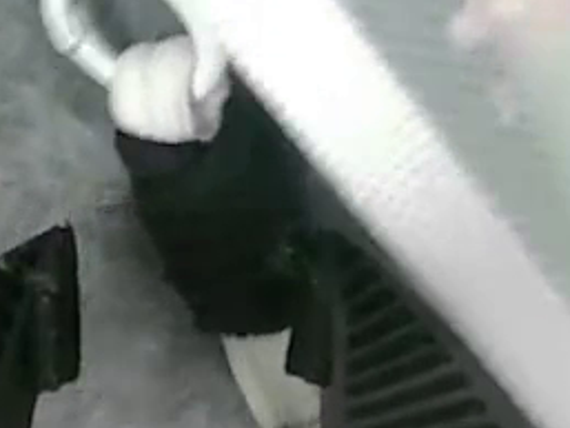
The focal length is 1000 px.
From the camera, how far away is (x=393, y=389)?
105mm

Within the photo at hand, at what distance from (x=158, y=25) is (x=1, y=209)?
0.107 feet

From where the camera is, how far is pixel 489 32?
12.5 cm

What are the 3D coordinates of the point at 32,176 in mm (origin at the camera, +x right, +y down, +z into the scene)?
(-33, -5, 127)

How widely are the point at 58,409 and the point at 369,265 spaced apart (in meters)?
0.05

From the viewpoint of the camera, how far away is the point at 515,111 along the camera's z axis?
0.427ft

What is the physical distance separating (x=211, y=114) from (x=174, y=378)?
0.145 ft

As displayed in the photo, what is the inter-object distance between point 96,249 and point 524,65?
6.0 cm

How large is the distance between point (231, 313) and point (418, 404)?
1.60 inches

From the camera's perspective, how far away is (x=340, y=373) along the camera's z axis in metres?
0.11

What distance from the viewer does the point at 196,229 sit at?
0.429 feet

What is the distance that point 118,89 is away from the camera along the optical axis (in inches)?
4.67

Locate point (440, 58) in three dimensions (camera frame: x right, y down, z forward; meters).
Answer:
(0.019, -0.019, 0.125)

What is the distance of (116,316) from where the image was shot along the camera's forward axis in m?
0.14

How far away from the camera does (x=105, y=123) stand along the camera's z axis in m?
0.12

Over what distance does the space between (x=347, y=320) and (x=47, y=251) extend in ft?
0.13

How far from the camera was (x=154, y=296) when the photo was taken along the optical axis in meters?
0.14

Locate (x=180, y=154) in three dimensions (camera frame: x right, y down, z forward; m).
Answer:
(-0.013, -0.007, 0.124)
